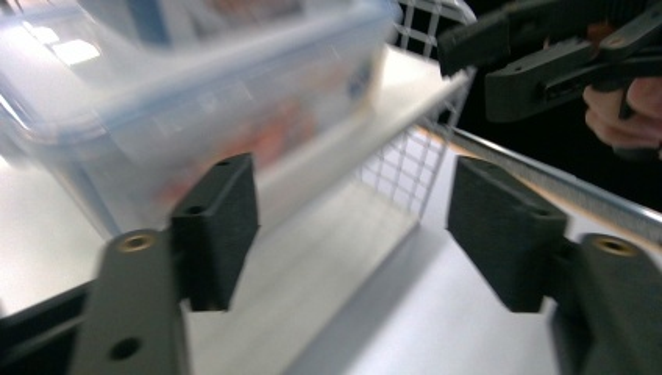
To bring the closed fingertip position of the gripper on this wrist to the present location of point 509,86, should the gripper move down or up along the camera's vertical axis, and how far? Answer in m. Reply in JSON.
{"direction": "up", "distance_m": 0.049}

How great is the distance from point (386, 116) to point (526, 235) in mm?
164

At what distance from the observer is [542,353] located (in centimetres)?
32.1

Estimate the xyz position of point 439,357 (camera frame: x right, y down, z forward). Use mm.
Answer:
(103, 159, 314)

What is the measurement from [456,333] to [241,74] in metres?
0.315

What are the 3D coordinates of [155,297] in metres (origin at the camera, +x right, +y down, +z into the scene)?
(-0.031, 0.020, 0.059)

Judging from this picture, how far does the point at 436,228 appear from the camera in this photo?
419 mm

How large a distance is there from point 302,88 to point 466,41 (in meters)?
0.095

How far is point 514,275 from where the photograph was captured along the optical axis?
0.081 metres

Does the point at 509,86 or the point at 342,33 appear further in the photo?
the point at 342,33

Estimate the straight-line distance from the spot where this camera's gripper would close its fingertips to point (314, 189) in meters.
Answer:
0.070

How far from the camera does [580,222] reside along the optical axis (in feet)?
1.430

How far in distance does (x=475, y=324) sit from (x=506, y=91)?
0.274 m

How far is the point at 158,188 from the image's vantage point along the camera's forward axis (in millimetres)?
136

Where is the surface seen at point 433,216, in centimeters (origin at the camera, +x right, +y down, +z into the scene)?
(13.3, 3.8, 43.3)

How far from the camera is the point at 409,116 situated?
0.771ft

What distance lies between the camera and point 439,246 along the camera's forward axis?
0.402 meters

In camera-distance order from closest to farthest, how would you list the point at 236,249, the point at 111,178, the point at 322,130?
the point at 236,249 < the point at 111,178 < the point at 322,130

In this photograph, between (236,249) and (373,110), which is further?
(373,110)

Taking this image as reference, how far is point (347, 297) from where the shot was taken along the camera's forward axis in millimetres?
338

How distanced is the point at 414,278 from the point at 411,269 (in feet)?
0.038

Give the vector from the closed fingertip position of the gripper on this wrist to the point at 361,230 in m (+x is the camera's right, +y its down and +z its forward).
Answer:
(0.027, 0.044, 0.284)

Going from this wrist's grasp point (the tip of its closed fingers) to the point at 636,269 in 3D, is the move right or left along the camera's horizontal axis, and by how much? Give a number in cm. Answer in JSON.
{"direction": "right", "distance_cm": 4.7}

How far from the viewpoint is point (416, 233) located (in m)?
0.412

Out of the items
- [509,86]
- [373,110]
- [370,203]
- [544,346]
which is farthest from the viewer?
[370,203]

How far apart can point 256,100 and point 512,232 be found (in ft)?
0.377
